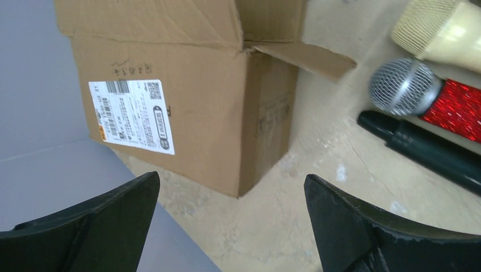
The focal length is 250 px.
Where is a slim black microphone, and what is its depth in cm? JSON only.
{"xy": [453, 161], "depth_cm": 21.2}
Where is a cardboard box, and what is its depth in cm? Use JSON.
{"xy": [216, 52], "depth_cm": 18.3}
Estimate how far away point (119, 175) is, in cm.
55.2
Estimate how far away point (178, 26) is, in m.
0.183
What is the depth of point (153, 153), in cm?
26.3
